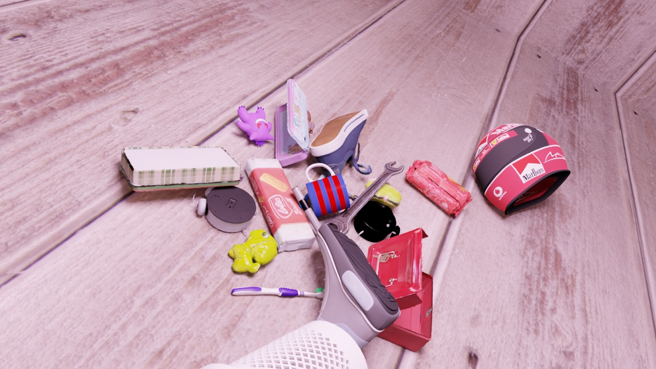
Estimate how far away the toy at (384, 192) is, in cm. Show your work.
Edges: (365, 184), (401, 200)
True size ≈ 9.1 cm
Size in the image = √((401 - 365)² + (200 - 184)²) = 39 px
Focal length ≈ 470 px
Depth = focal length · true size / size in the image = 470 · 9.1 / 39 = 109.7 cm
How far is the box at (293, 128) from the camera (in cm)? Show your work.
Edges: (293, 79), (293, 163)
True size ≈ 19.7 cm
Size in the image = 163 - 79 = 84 px
Depth = focal length · true size / size in the image = 470 · 19.7 / 84 = 110.2 cm
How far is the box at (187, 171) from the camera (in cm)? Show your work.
Edges: (120, 169), (240, 166)
True size ≈ 23.0 cm
Size in the image = √((240 - 120)² + (169 - 166)²) = 120 px
Depth = focal length · true size / size in the image = 470 · 23.0 / 120 = 90.1 cm
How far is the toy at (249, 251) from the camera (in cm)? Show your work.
Edges: (232, 269), (273, 237)
True size ≈ 9.6 cm
Size in the image = √((273 - 232)² + (269 - 237)²) = 52 px
Depth = focal length · true size / size in the image = 470 · 9.6 / 52 = 86.8 cm
